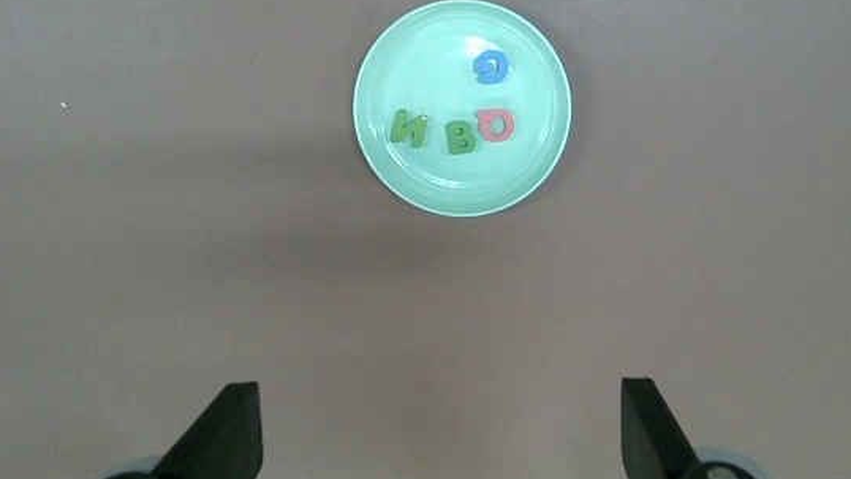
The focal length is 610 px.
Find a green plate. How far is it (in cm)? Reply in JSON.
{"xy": [462, 87], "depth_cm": 57.3}
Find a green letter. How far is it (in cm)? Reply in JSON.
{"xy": [405, 127], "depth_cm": 57.9}
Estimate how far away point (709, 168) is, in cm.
58.4
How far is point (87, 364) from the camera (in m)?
0.64
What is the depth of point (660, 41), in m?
0.56
